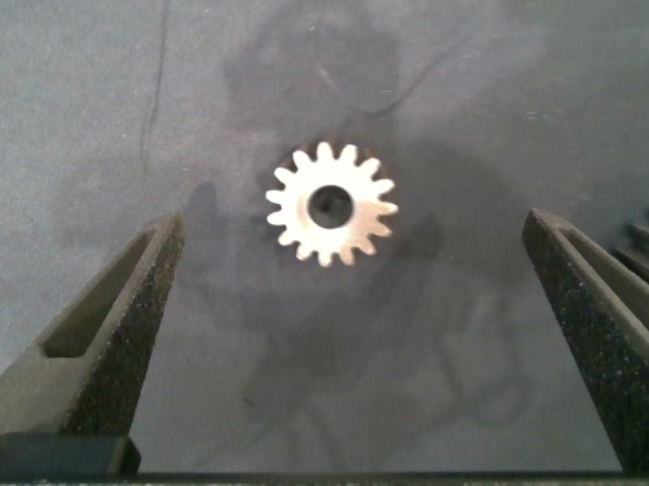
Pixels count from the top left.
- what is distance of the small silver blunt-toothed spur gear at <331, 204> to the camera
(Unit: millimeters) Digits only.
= 144
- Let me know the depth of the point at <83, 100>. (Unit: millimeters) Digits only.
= 152
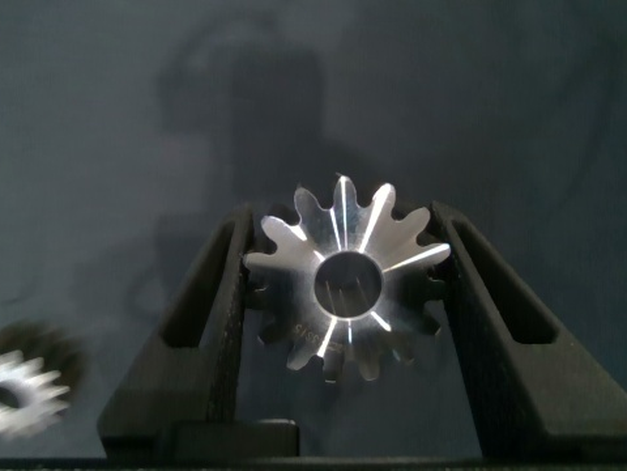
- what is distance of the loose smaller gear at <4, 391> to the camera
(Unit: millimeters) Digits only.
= 163
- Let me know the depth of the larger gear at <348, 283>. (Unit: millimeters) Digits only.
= 100
